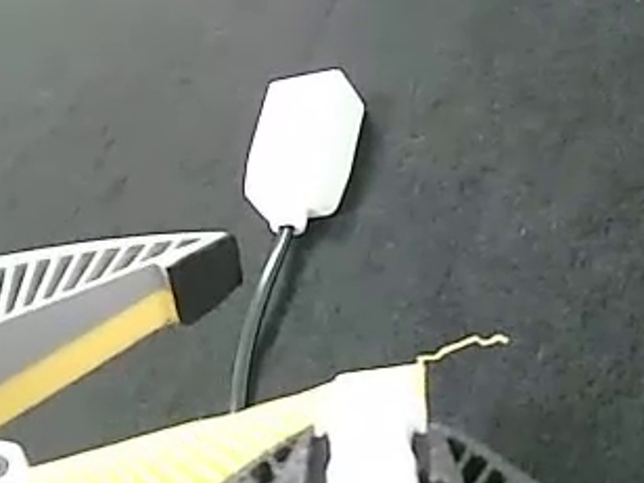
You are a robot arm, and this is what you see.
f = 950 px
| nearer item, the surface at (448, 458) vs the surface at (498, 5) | the surface at (448, 458) |
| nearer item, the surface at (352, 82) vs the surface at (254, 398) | the surface at (254, 398) |
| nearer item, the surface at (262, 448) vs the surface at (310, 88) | the surface at (262, 448) |
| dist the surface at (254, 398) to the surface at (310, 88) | 10.1 cm |
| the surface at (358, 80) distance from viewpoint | 32.6 cm |
